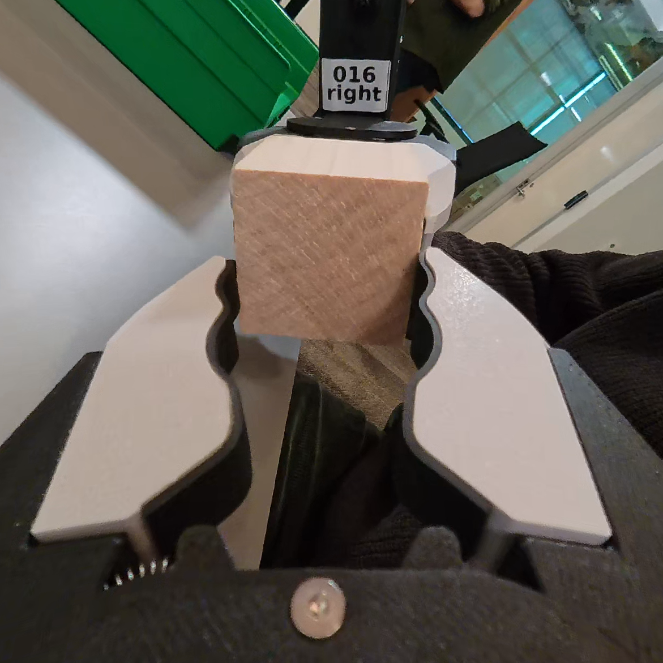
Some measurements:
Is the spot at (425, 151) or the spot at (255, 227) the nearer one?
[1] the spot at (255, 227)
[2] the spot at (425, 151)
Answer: 1
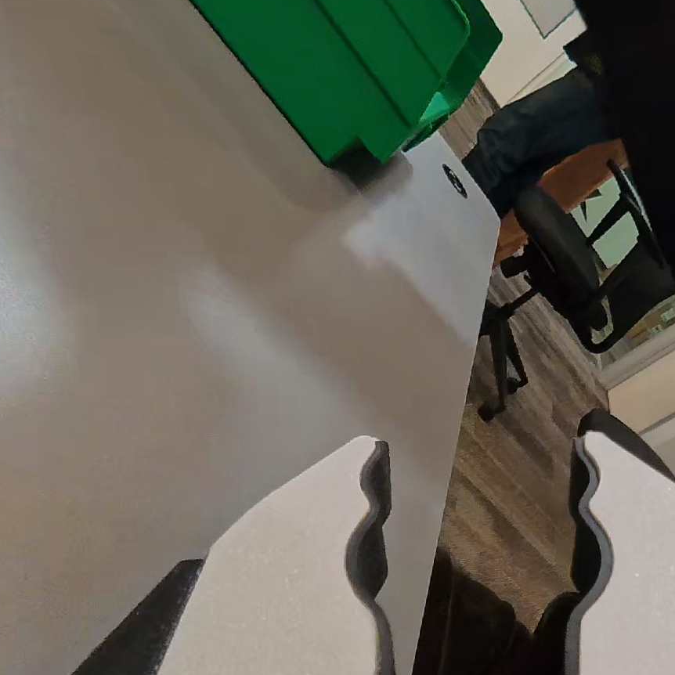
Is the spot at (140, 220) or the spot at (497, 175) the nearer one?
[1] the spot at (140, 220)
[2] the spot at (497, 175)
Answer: 1
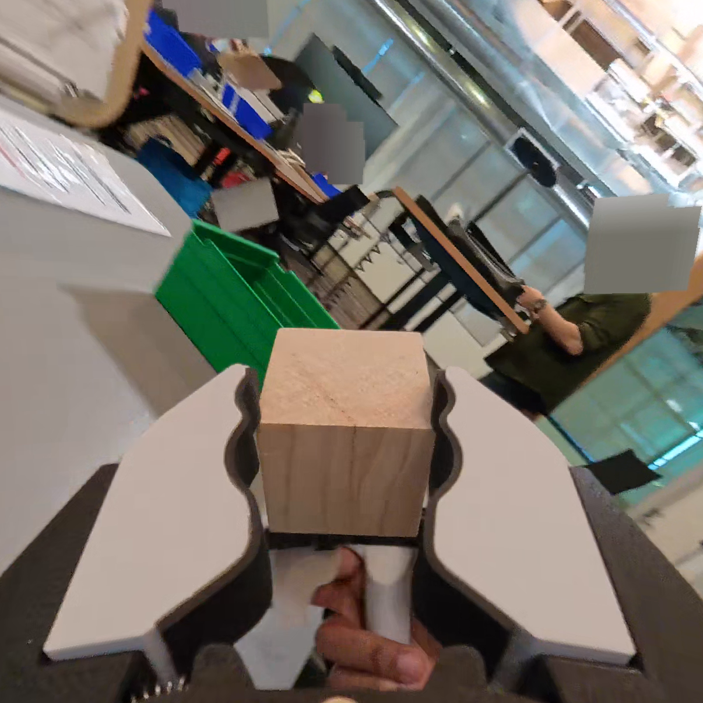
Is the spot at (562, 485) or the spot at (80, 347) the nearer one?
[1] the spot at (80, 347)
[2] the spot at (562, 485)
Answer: 2
